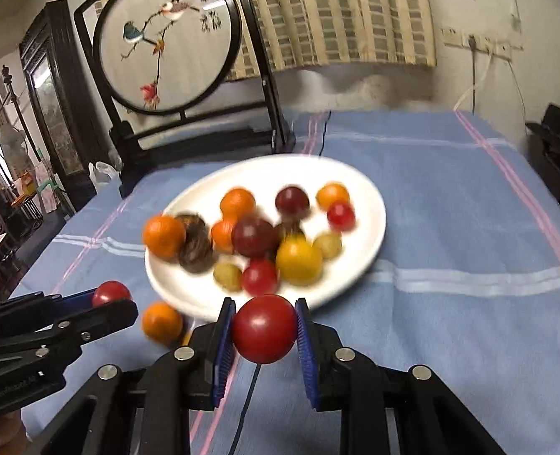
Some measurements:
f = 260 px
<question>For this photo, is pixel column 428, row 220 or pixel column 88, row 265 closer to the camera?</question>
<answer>pixel column 428, row 220</answer>
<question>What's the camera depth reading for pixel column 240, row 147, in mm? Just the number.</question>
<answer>434</answer>
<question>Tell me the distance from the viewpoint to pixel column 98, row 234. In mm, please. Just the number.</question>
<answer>369</answer>
